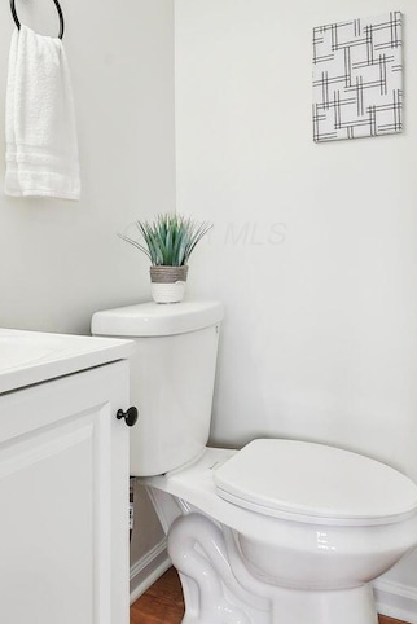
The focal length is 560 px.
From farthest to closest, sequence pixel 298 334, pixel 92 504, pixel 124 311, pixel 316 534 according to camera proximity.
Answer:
pixel 298 334 → pixel 124 311 → pixel 316 534 → pixel 92 504

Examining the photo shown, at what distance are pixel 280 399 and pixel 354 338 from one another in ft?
0.99

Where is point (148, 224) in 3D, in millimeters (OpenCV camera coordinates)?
(-193, -286, 1748)

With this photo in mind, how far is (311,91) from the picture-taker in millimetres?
1609

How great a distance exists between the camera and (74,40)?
1401 millimetres

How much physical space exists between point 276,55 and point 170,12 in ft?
1.45

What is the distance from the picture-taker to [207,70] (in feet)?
5.81

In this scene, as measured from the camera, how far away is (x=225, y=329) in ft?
6.02

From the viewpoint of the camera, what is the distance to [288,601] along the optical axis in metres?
1.37

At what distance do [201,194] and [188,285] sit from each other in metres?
0.31

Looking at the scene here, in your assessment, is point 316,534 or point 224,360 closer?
point 316,534

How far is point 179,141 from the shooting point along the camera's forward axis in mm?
1853

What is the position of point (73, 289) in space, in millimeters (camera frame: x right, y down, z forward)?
(-356, -67, 1464)

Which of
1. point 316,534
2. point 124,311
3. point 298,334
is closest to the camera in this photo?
point 316,534

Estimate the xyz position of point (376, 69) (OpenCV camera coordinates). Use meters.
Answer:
(0.48, -0.69, 1.50)

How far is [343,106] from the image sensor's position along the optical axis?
5.12 feet

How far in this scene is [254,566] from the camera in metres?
1.37

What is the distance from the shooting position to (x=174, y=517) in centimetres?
157

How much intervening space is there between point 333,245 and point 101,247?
676 mm

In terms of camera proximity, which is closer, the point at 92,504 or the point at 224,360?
the point at 92,504

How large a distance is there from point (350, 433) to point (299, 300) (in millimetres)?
402

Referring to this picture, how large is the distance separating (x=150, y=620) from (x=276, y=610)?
447 millimetres

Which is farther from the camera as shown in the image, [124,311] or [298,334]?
[298,334]
